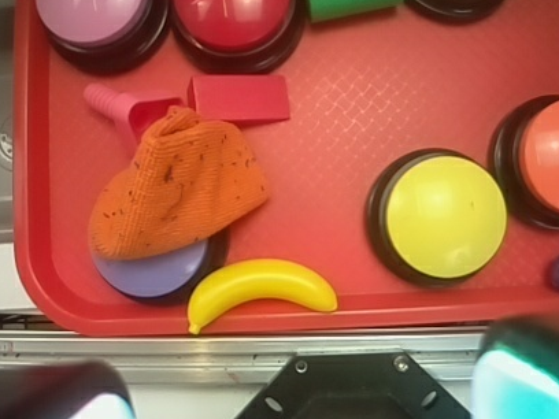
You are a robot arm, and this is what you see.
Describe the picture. A red tray holds several round colored buttons, an orange cloth, a toy banana, a red block and a few other small items, with parts of a gripper at the bottom edge.
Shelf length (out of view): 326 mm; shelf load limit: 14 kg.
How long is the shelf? The shelf is 326 mm long.
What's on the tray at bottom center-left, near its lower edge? A yellow toy banana
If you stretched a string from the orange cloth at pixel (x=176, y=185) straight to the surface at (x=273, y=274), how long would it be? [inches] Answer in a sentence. The distance from the orange cloth at pixel (x=176, y=185) to the surface at (x=273, y=274) is 3.3 in.
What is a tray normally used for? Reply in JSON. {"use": "holding and carrying items"}
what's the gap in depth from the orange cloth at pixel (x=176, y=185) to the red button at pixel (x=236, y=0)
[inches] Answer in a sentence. In this image, the red button at pixel (x=236, y=0) is behind the orange cloth at pixel (x=176, y=185) by roughly 1.9 in.
